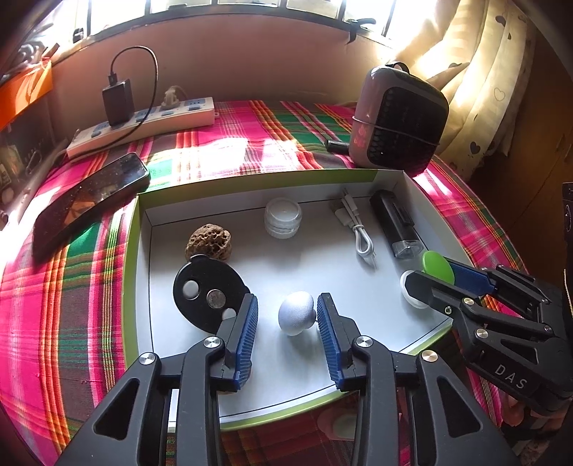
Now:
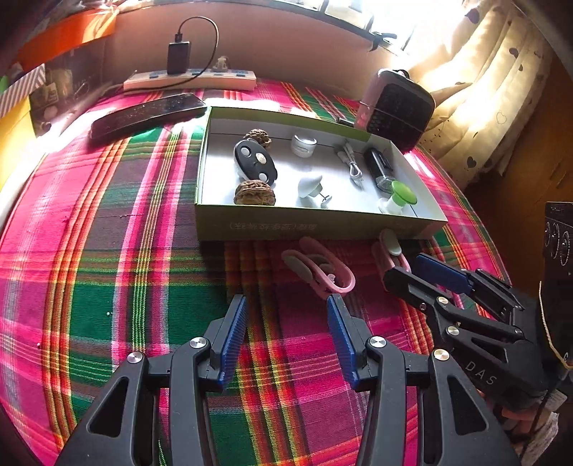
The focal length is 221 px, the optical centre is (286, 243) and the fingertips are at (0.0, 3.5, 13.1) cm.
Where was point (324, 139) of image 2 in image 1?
[313, 194]
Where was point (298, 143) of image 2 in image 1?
[275, 223]
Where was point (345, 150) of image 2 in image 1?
[345, 206]
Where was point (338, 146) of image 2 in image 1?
[334, 198]
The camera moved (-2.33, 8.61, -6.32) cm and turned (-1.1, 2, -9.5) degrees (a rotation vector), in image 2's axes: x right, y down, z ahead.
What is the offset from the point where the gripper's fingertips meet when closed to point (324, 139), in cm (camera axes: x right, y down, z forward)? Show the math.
Match in image 1: (313, 194)
Lens distortion: too large to triangulate
Depth ≈ 24.8 cm
Right of the camera ≈ 4.7 cm
Down from the camera ≈ -12.7 cm
Offset = (right, down, depth) - fingertips = (4.7, -12.7, 24.8) - (0.0, 3.5, 13.1) = (4.7, -16.2, 11.7) cm
Between the fingers? no
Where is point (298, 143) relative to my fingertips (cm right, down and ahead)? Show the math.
Match in image 1: (275, 223)
Lens distortion: too large to triangulate
Depth ≈ 21.5 cm
Right of the camera ≈ 1.3 cm
Down from the camera ≈ -10.4 cm
Offset = (right, down, depth) - fingertips = (1.3, -10.4, 21.5) - (0.0, 3.5, 13.1) = (1.3, -13.9, 8.4) cm
Between the fingers? no
